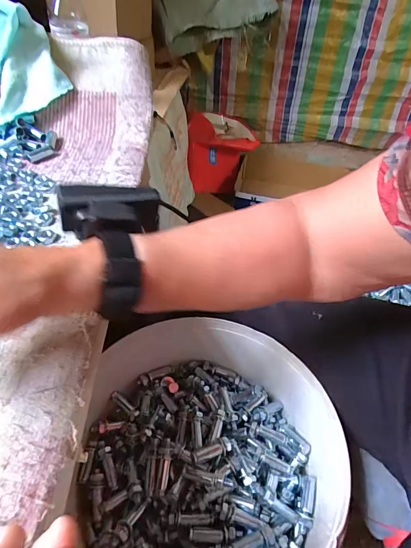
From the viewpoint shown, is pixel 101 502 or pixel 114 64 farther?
pixel 114 64

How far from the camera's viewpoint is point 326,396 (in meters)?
0.407

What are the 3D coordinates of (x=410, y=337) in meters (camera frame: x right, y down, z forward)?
(0.236, 0.072, 0.409)

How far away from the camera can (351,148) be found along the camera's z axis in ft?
4.788

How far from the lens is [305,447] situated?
446 mm

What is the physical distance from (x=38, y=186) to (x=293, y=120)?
3.868 feet

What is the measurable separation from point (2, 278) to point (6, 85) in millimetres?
432

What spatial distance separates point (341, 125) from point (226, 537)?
139.9 cm

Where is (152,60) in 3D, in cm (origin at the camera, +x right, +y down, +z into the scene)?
(-13.0, -52.2, 85.5)

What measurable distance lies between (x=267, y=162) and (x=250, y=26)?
560mm

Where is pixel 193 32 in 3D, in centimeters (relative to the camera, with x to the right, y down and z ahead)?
(-3.1, -62.1, 90.1)

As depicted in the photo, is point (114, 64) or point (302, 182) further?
point (302, 182)

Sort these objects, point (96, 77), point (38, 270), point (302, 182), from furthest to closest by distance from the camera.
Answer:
point (302, 182), point (96, 77), point (38, 270)

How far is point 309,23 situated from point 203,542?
56.62 inches

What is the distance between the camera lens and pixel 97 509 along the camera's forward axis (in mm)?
403

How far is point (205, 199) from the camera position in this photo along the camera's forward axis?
3.881 ft

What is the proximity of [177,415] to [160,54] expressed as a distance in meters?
0.855

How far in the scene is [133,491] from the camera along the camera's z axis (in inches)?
15.51

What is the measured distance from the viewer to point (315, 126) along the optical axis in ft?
4.540

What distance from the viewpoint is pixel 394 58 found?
48.56 inches

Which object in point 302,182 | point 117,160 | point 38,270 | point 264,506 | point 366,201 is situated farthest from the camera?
point 302,182

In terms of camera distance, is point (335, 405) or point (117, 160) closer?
point (335, 405)

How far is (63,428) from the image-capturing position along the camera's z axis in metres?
0.228
